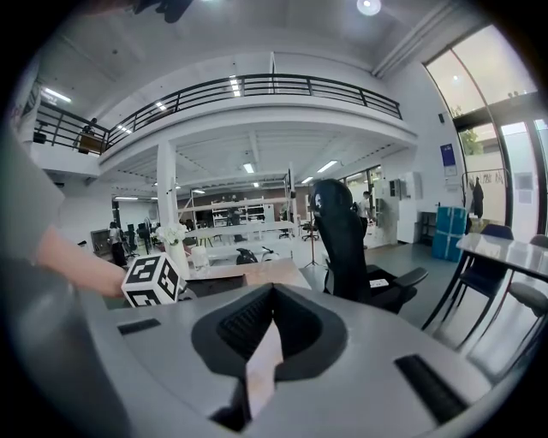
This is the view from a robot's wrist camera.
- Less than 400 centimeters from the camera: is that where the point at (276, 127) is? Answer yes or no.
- yes
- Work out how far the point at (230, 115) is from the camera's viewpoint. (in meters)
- 1.638 meters or so.
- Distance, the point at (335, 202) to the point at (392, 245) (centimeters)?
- About 408.3 centimeters, straight-line.
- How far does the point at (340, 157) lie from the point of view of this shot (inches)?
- It's 162.9 inches away.
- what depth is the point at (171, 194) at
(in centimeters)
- Its depth is about 178.1 centimeters.
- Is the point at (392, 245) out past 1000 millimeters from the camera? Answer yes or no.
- yes
